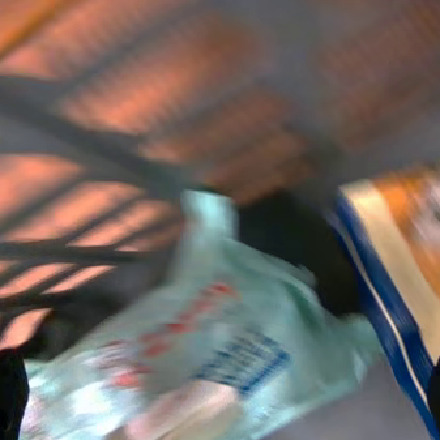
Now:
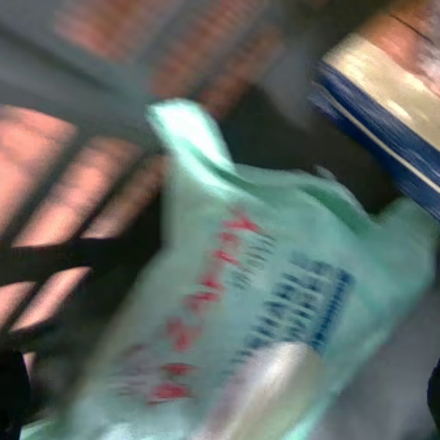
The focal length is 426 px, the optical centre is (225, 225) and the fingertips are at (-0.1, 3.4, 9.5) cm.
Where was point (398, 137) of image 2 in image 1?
[375, 270]
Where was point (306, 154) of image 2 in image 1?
[304, 252]
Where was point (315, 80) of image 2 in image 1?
[330, 201]
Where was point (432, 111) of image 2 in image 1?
[404, 263]
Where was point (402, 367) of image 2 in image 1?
out of view
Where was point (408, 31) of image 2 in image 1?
[407, 197]
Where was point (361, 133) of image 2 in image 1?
[349, 255]
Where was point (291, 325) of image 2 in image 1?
[226, 374]
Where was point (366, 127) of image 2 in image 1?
[354, 252]
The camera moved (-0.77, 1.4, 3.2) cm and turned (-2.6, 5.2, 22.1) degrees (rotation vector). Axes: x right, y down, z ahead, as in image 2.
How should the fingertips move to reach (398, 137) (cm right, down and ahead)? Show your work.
Match in image 1: (375, 270)
Lens distortion: small
Without the rotation = (375, 270) rotated by (2.6, -5.2, -22.1) degrees = (336, 199)
Parallax in x = 336 − 398 = -62 px
Pixels from centre = 336 − 225 = 111 px
Depth = (focal length × move right − pixels from centre × move ahead) / parallax = (426 × (-0.77) − 111 × 3.2) / (-62) = (-328.02 − 355.2) / (-62) = -683.22 / (-62) = 11.0 cm
Right of the camera = (x − centre x) × depth / focal length = (398 − 225) × 11.0 / 426 = 4.5 cm
Down from the camera = (y − centre y) × depth / focal length = (137 − 225) × 11.0 / 426 = -2.3 cm
Offset = (right, down, depth) − fingertips = (4.5, -2.3, 11.0) − (-0.1, 3.4, 9.5) = (4.6, -5.7, 1.5) cm
Between the fingers? no
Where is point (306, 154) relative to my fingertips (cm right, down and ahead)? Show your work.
Match in image 1: (304, 252)
Lens distortion: small
Without the rotation = (304, 252) rotated by (2.6, -5.2, -22.1) degrees = (266, 209)
Parallax in y = 209 − 154 = 55 px
Pixels from centre = 209 − 225 = -16 px
Depth = (focal length × move down − pixels from centre × move ahead) / parallax = (426 × 1.4 − (-16) × 3.2) / 55 = (596.4 − (-51.2)) / 55 = 647.6 / 55 = 11.8 cm
Right of the camera = (x − centre x) × depth / focal length = (306 − 225) × 11.8 / 426 = 2.2 cm
Down from the camera = (y − centre y) × depth / focal length = (154 − 225) × 11.8 / 426 = -2.0 cm
Offset = (right, down, depth) − fingertips = (2.2, -2.0, 11.8) − (-0.1, 3.4, 9.5) = (2.3, -5.4, 2.3) cm
Between the fingers? no
